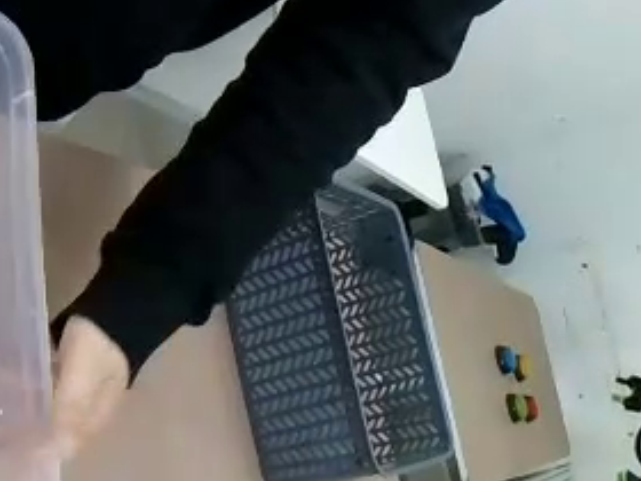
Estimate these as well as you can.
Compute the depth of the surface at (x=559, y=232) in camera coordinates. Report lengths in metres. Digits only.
3.26

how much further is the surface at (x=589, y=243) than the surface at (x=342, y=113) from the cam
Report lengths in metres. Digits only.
2.61

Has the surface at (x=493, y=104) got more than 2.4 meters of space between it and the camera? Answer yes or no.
yes

